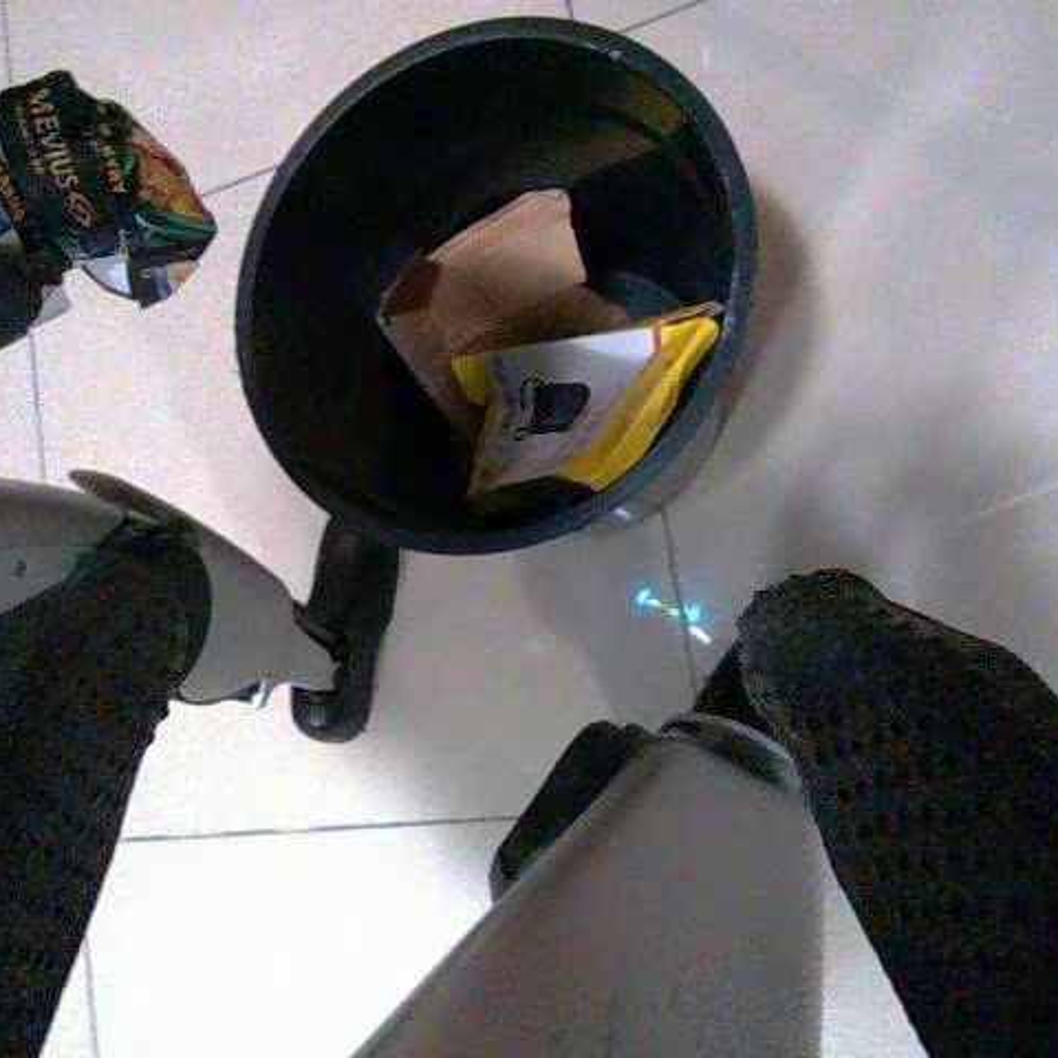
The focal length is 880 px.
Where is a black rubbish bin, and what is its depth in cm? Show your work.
Location: (490, 111)
Edge pixels: (241, 286), (750, 286)
Apparent span = 750 - 241 = 509 px
Physical span: about 25.4 cm
Distance = focal length * physical span / apparent span = 880 * 25.4 / 509 = 43.9 cm
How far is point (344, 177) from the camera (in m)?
0.490
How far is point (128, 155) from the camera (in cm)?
23.3
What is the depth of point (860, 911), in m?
0.084
